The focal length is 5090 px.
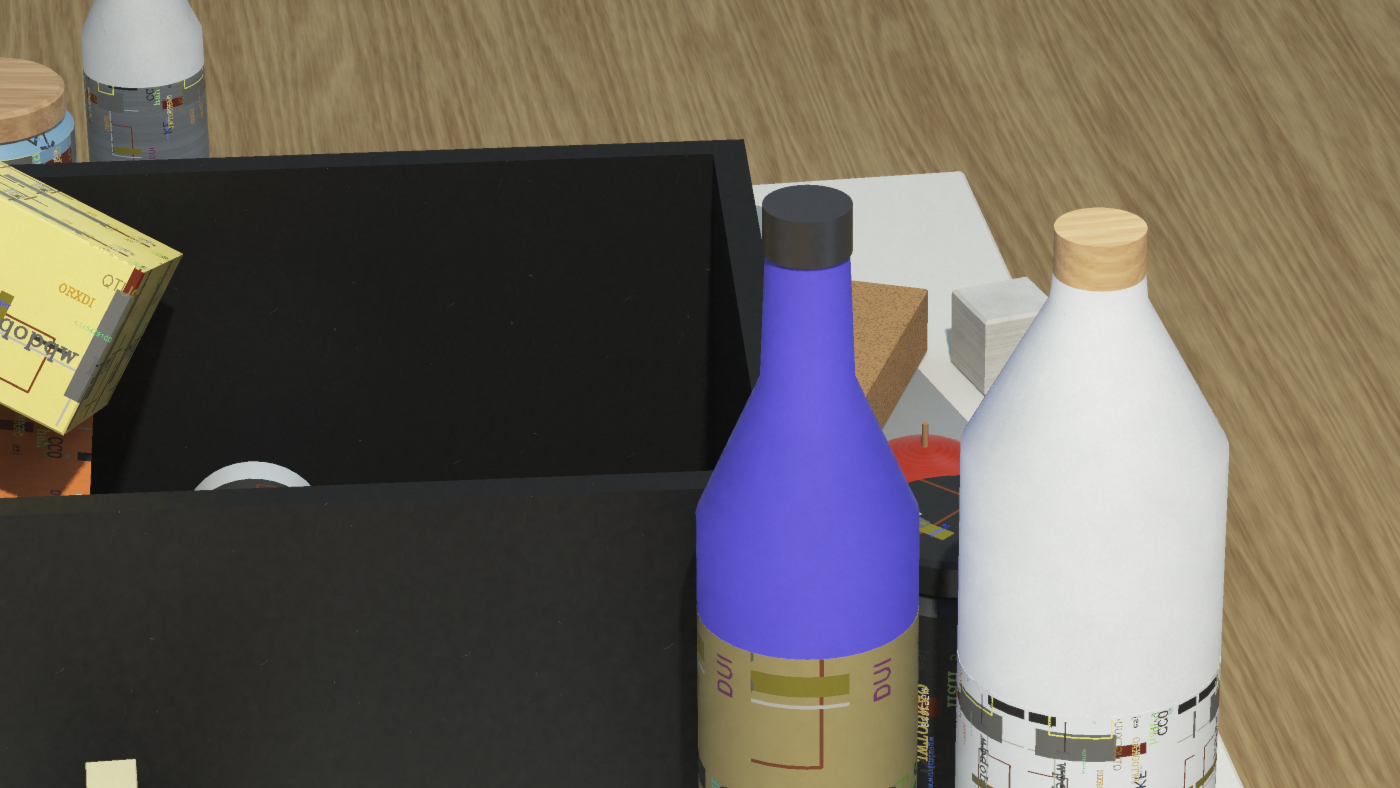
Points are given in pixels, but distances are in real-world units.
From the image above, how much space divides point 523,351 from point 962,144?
7.394ft

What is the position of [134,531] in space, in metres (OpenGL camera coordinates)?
(-0.197, -0.048, -1.770)

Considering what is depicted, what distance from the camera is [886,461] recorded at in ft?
5.608

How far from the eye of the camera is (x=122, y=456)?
207.7cm

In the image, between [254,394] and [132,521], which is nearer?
[132,521]

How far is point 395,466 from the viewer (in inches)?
82.16

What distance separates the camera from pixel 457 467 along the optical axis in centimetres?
208.9

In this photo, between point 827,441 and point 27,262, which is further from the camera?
point 27,262

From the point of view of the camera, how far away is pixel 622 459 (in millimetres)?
2092

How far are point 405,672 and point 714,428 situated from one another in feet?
1.045

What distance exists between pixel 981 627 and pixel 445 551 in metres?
0.212

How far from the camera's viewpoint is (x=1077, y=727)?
1.667 m

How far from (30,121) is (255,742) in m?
0.486

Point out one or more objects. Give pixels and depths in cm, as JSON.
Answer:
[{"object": "bottle", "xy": [807, 543], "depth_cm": 169.4}]

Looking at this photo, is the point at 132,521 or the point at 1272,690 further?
the point at 1272,690

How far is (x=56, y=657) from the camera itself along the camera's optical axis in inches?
70.47

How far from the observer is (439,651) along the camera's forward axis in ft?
5.901

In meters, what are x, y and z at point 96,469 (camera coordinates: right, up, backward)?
(-0.246, -0.031, -2.079)
